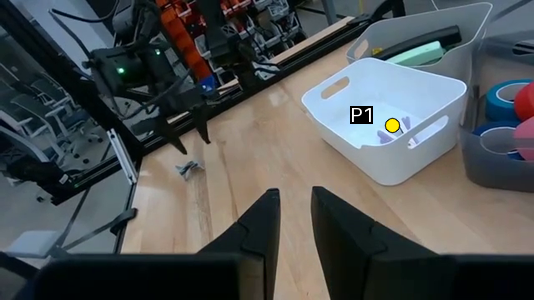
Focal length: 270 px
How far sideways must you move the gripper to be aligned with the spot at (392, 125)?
Right 0.182 meters.

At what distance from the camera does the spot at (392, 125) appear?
0.419 meters.

